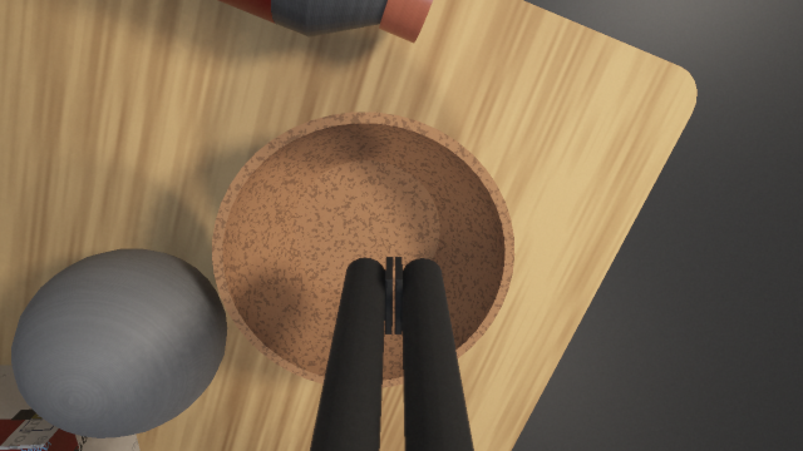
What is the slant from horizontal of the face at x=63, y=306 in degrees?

50°

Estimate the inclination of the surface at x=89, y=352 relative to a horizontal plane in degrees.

25°

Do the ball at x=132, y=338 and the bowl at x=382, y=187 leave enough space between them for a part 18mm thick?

no

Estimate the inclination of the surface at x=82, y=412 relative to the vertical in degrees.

81°

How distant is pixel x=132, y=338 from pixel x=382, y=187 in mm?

106mm

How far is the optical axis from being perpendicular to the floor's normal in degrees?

70°

